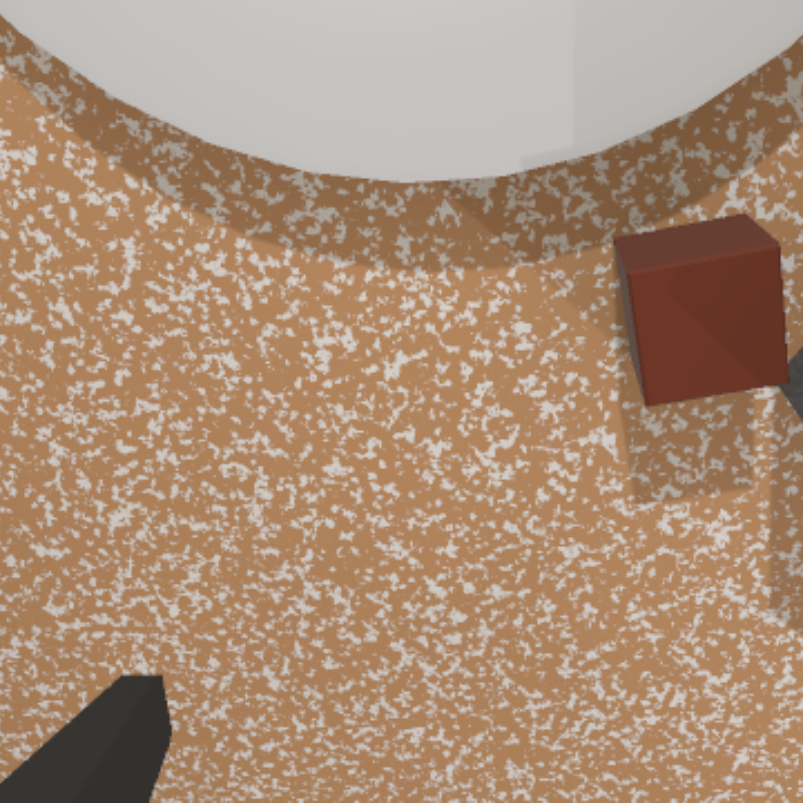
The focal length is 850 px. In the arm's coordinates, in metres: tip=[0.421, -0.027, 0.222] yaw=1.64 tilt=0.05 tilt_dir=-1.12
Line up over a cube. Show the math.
Cube: pixel (703, 308)
Spot straight below the gripper: (547, 322)
Offset right in the picture ≈ 0.030 m
Offset up in the picture ≈ 0.014 m
Picture right, in the arm's axes = (cos(yaw), sin(yaw)) = (cos(1.64), sin(1.64)) = (-0.069, 0.998)
Picture up, in the arm's axes = (-sin(yaw), cos(yaw)) = (-0.998, -0.069)
Move = offset right * picture right + offset up * picture up = 0.030 * (-0.069, 0.998) + 0.014 * (-0.998, -0.069) = (-0.016, 0.029) m
New position = tip + move = (0.421, -0.027) + (-0.016, 0.029) = (0.405, 0.002) m
Distance to move = sqrt((-0.016)^2 + 0.029^2) = 0.033 m
Lined up before the move (within 0.02 m)? 0.033 >= 0.02, so no
